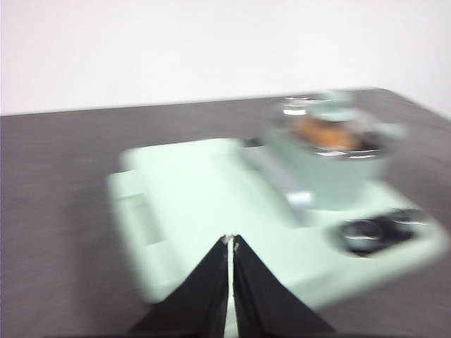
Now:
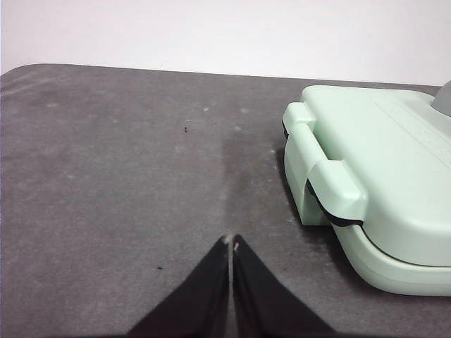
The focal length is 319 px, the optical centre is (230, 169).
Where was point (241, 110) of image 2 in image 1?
[77, 161]
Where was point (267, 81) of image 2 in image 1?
[102, 113]
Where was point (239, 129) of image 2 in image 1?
[78, 187]
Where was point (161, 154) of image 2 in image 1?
out of view
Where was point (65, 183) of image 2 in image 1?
out of view
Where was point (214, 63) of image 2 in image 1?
[38, 102]
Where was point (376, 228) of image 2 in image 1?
hidden
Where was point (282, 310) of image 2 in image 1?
on the gripper
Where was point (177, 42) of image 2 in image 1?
out of view
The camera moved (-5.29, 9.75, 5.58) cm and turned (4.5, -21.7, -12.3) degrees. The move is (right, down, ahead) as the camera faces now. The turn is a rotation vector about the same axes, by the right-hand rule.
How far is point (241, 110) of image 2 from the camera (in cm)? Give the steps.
Same point in image 1: (77, 161)
Lens distortion: small
Corrected for the turn = (77, 161) rotated by (-4.5, 21.7, 12.3) degrees = (210, 169)
Disparity in y = 169 − 110 = 59 px
Pixels from centre = 169 − 169 = 0 px
Depth = (focal length × move down − pixels from centre × move ahead) ÷ disparity = (319 × 9.75 − 0 × 5.58) ÷ 59 = (3110.25 − 0) ÷ 59 = 3110.25 ÷ 59 = 52.7 cm
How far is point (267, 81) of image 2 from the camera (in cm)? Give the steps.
Same point in image 1: (102, 113)
Lens distortion: small
Corrected for the turn = (102, 113) rotated by (-4.5, 21.7, 12.3) degrees = (240, 130)
Disparity in y = 130 − 81 = 49 px
Pixels from centre = 130 − 169 = -39 px
Depth = (focal length × move down − pixels from centre × move ahead) ÷ disparity = (319 × 9.75 − (-39) × 5.58) ÷ 49 = (3110.25 − (-217.62)) ÷ 49 = 3327.87 ÷ 49 = 67.9 cm
